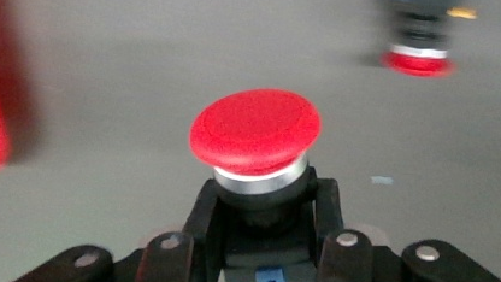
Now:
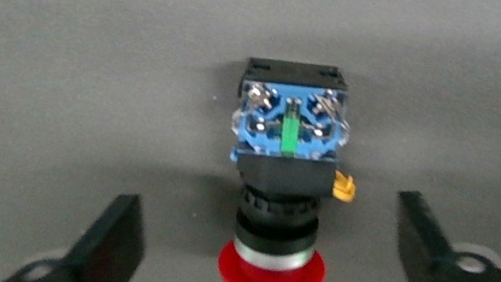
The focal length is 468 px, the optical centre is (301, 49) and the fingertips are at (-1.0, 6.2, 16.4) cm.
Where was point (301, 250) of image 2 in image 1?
[441, 47]
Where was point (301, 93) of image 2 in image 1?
out of view
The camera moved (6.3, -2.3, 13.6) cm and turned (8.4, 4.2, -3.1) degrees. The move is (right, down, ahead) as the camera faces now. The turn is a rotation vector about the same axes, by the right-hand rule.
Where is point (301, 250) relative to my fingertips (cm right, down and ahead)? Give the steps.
Same point in image 1: (441, 47)
Lens distortion: small
Without the rotation = (441, 47) rotated by (-8.4, -4.2, 3.1) degrees = (404, 122)
Shift in y = 122 - 250 = -128 px
Pixels from centre = 122 - 49 = 73 px
Depth = (focal length · move down - pixels from centre · move ahead) / shift = (468 · (-2.3) - 73 · 13.6) / (-128) = (-1076.4 - 992.8) / (-128) = -2069.2 / (-128) = 16.2 cm
Right of the camera = (x - centre x) · depth / focal length = (301 - 301) · 16.2 / 468 = 0.0 cm
Down from the camera = (y - centre y) · depth / focal length = (250 - 49) · 16.2 / 468 = 7.0 cm
From the fingertips = (right, down, depth) - fingertips = (0.0, 7.0, 16.2) - (-1.0, 6.2, 16.4) = (1.0, 0.8, -0.2) cm
Between the fingers? yes
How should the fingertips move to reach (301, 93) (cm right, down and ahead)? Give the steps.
Same point in image 1: out of view, so can't triangulate
Estimated depth ≈ 15.0 cm
Right of the camera = (x - centre x) · depth / focal length = (301 - 301) · 15.0 / 468 = 0.0 cm
Down from the camera = (y - centre y) · depth / focal length = (93 - 49) · 15.0 / 468 = 1.4 cm
From the fingertips = (right, down, depth) - fingertips = (0.0, 1.4, 15.0) - (-1.0, 6.2, 16.4) = (1.0, -4.8, -1.4) cm
Between the fingers? no
